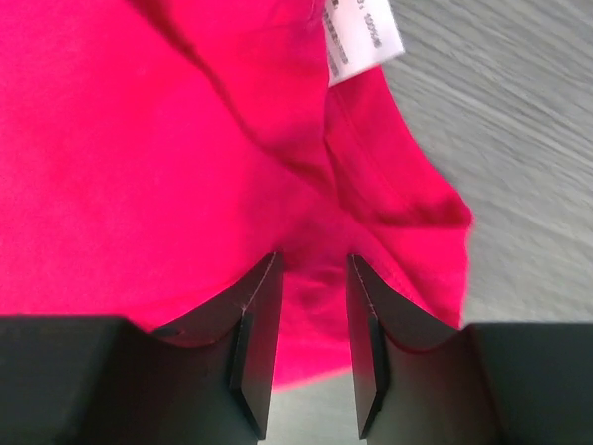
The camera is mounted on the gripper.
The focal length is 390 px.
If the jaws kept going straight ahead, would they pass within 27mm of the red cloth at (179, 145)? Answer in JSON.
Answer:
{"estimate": false}
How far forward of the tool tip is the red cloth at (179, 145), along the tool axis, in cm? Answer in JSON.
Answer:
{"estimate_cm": 2.3}
